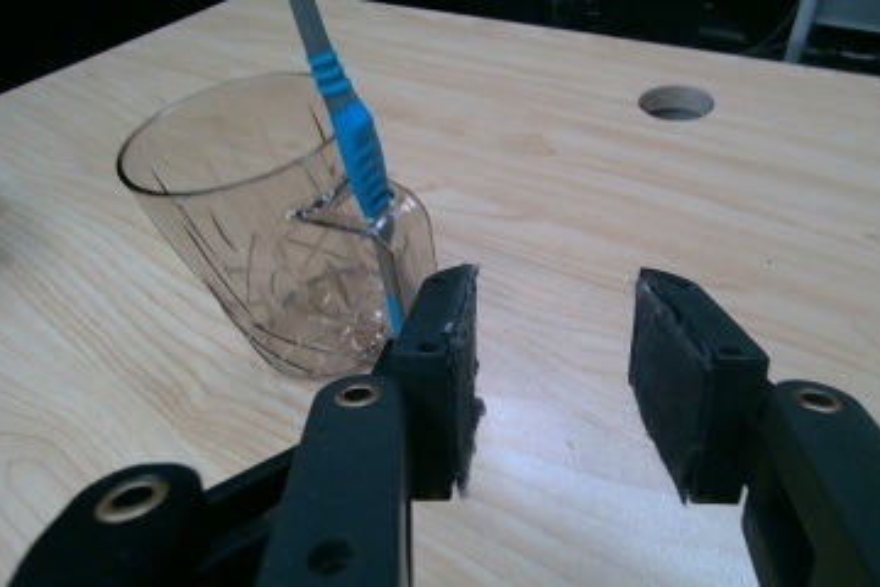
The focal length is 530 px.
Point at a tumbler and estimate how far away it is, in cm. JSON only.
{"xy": [270, 226], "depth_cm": 16.3}
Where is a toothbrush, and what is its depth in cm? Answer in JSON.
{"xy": [355, 147], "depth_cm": 14.3}
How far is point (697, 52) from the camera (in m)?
0.410
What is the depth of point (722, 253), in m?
0.257
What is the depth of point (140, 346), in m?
0.250
